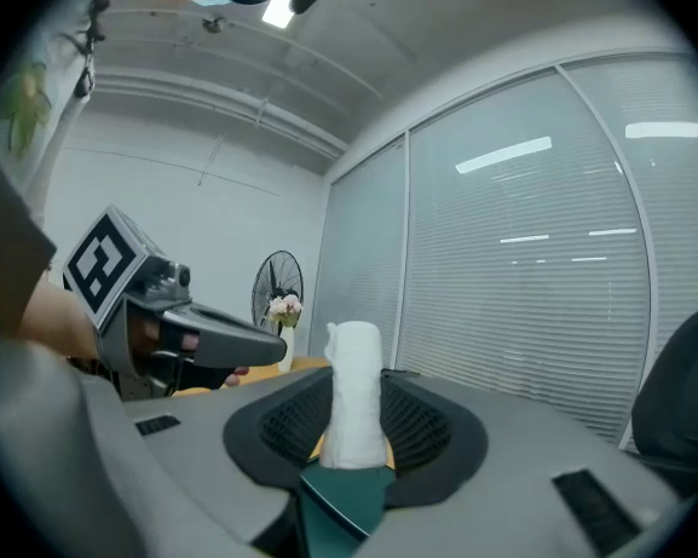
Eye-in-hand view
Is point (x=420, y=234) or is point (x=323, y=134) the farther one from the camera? point (x=323, y=134)
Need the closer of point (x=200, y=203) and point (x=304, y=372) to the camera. point (x=304, y=372)
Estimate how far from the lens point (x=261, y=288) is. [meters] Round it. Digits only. 1.8
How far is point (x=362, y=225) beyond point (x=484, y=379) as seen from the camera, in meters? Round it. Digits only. 0.9
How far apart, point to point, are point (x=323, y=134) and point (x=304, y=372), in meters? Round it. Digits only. 2.4
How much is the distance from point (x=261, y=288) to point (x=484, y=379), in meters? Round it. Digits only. 1.9
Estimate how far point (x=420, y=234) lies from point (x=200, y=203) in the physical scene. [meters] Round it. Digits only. 2.1
